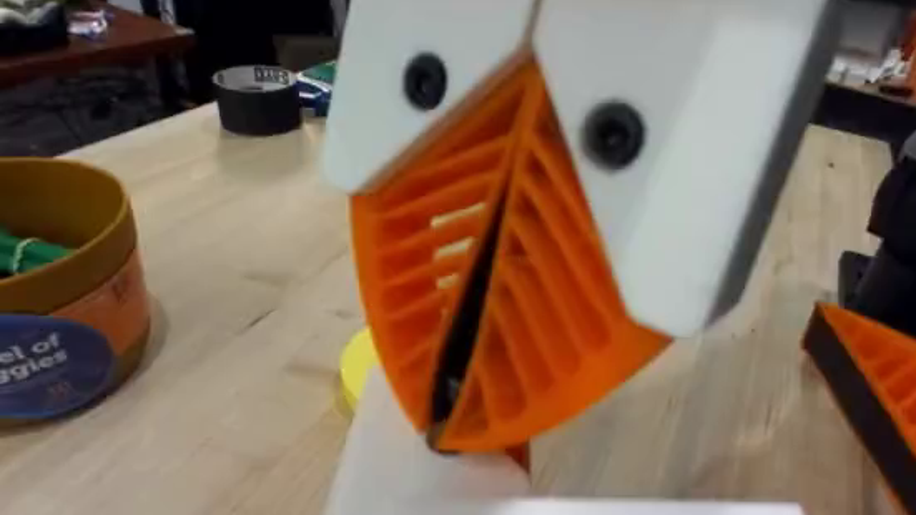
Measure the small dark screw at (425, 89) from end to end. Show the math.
Physical size ≈ 1.2 cm
Endpoints: (425, 53), (425, 110)
Apparent size = 110 - 53 = 57 px
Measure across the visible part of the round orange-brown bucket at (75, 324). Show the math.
Physical size ≈ 14.6 cm
Endpoints: (74, 163), (74, 409)
Apparent size = 409 - 163 = 246 px
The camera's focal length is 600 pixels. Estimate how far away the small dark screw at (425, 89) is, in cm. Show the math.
Depth = focal length * physical size / apparent size = 600 * 1.2 / 57 = 12.6 cm
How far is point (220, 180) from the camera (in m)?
0.56
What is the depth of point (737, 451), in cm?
37.1
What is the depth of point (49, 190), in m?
0.37
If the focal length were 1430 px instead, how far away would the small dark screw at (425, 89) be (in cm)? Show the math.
Depth = focal length * physical size / apparent size = 1430 * 1.2 / 57 = 30.1 cm
